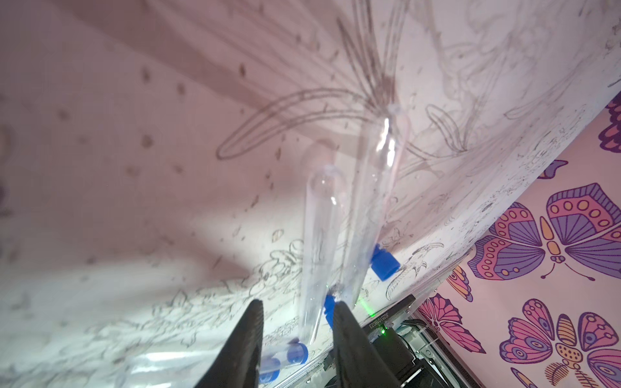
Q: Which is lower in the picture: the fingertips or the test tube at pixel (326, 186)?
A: the fingertips
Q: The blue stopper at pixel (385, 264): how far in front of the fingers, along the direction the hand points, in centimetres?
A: roughly 4.0 centimetres
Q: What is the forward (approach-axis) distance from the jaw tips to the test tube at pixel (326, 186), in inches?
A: roughly 0.5 inches
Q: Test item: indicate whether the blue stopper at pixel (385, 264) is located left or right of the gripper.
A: right
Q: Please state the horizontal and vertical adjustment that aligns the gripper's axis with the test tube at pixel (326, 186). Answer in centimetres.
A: 1.0 centimetres right / 5.1 centimetres up
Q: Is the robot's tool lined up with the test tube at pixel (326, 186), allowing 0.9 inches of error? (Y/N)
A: N
